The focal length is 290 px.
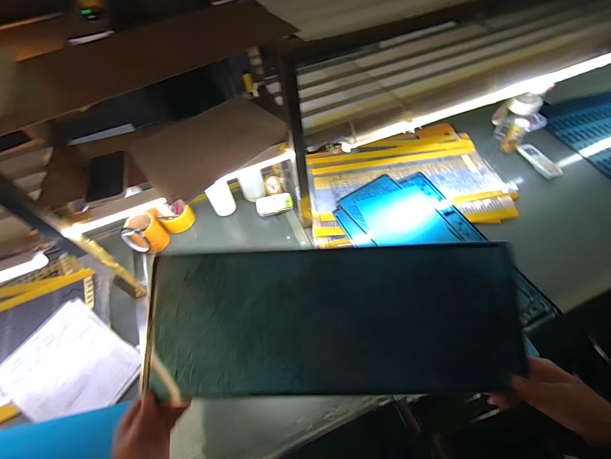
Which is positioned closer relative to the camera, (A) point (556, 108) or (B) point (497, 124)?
(B) point (497, 124)

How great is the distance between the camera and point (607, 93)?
1.124m

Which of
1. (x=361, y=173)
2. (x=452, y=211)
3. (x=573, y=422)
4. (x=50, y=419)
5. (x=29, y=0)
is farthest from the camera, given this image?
(x=29, y=0)

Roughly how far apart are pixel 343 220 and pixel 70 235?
2.157 feet

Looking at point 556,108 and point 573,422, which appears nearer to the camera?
point 573,422

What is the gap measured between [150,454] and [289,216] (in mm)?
647

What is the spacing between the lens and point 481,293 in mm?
436

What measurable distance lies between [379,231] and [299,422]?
529 millimetres

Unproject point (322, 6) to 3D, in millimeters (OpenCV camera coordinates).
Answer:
(49, -649, 847)

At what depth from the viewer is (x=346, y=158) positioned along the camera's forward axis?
1025 mm

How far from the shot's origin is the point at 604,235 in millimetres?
853

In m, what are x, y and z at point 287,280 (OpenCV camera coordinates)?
(-0.028, 0.078, 0.441)

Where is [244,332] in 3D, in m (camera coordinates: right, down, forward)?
(-0.089, 0.150, 0.425)

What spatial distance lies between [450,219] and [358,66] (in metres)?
0.515

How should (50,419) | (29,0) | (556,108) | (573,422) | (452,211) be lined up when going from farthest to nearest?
(29,0)
(556,108)
(452,211)
(50,419)
(573,422)

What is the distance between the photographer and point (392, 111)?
2.275 feet

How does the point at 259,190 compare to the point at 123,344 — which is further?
the point at 259,190

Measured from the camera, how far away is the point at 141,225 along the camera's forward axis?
0.813m

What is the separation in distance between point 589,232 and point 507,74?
1.849 feet

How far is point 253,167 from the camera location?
87.3 centimetres

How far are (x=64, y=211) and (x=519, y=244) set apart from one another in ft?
4.419

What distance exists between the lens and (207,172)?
23.35 inches

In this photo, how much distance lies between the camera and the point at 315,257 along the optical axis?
45.1 cm
